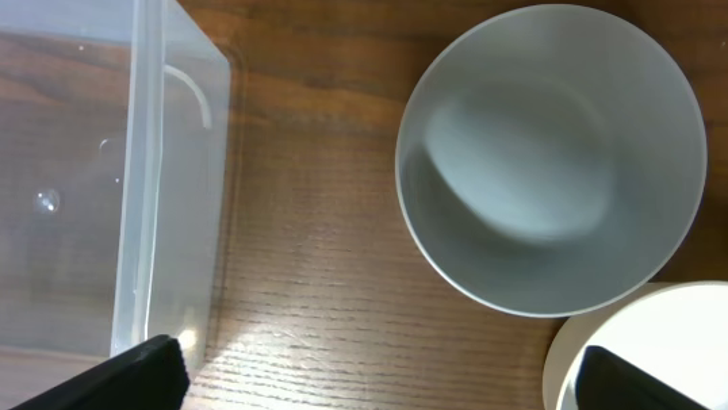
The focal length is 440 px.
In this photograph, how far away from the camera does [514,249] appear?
21.4cm

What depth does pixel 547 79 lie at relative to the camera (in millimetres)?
212

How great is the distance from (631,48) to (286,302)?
7.45 inches

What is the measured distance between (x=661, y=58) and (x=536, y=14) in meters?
0.052

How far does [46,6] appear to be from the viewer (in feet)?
0.714

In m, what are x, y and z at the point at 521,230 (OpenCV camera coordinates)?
(0.078, 0.013, 0.214)

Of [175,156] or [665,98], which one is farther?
[175,156]

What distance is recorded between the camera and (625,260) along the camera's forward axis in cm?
17.9

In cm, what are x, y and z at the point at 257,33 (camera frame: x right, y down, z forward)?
(-5.1, -8.3, 21.6)

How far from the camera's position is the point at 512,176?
21.3cm

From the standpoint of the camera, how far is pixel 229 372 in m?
0.224

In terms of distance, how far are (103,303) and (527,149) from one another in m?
0.226

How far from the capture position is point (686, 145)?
16.8 centimetres

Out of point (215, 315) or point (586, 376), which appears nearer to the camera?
point (586, 376)

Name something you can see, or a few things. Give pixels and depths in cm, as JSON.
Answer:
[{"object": "white bowl", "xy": [551, 158], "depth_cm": 21.3}]

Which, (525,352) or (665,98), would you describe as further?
(525,352)

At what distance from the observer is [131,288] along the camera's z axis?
0.208 metres

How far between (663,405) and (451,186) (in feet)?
0.506
